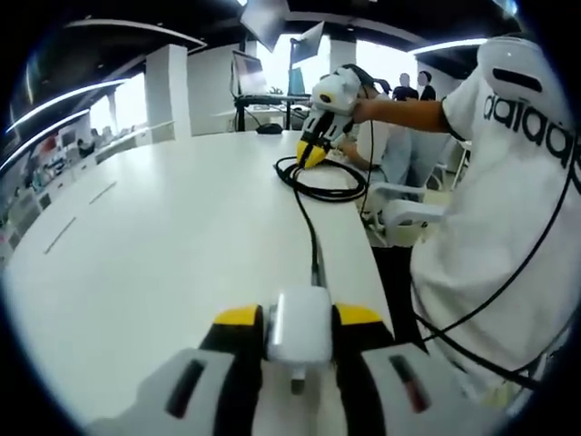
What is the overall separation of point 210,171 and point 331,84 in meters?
0.284

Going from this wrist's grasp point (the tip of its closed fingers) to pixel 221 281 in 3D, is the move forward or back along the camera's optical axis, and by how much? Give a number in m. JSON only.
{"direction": "forward", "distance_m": 0.025}

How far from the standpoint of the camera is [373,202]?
0.776 metres

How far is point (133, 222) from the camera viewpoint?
211 millimetres

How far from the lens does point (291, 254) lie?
177 mm

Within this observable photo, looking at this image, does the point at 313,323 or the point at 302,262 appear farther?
the point at 302,262

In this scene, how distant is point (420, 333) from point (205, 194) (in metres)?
0.397

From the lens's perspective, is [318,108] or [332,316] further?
[318,108]

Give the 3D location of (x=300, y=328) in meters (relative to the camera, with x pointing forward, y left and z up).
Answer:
(0.085, -0.003, -0.056)

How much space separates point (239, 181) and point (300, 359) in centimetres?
28.6

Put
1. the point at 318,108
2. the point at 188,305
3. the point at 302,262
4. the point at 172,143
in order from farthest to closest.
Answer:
the point at 172,143 → the point at 318,108 → the point at 302,262 → the point at 188,305

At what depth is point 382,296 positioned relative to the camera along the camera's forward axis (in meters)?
0.136

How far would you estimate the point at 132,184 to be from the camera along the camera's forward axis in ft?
1.059

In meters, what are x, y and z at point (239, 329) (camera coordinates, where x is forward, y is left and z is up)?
(0.080, 0.027, -0.055)

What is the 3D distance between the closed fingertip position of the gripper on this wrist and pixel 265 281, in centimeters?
3.5

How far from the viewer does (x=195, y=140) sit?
635mm

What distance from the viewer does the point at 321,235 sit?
0.200 metres

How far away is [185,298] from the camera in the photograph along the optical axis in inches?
5.13

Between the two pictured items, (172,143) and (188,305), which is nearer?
(188,305)

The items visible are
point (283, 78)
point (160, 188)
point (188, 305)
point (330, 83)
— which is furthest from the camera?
point (283, 78)

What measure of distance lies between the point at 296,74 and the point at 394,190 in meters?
1.278

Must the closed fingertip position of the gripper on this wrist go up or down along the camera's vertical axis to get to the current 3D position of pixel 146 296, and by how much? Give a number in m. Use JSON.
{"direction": "down", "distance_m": 0.022}

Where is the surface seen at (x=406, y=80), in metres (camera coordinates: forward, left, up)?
(2.502, -2.173, 2.641)

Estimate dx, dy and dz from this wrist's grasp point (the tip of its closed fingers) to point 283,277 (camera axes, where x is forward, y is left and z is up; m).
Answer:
(0.031, 0.006, -0.001)

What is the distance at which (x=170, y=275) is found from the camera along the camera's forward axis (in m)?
0.147

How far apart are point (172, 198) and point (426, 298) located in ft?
1.393

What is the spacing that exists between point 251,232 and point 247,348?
0.144m
